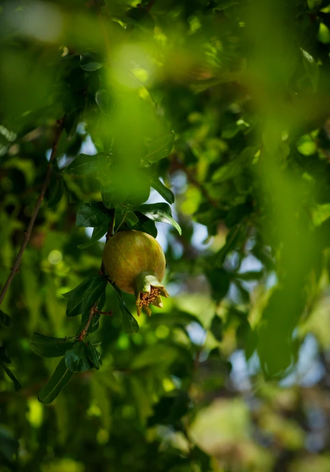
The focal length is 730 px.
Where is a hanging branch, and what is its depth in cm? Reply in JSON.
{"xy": [101, 273], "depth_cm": 75.1}
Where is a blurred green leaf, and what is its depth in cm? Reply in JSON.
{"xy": [89, 164], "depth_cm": 72.3}
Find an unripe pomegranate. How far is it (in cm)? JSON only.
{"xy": [136, 267], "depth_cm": 71.6}
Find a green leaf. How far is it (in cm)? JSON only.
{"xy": [126, 314], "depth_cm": 72.3}
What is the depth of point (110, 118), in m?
0.752
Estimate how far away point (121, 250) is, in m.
0.713
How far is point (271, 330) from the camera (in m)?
0.563
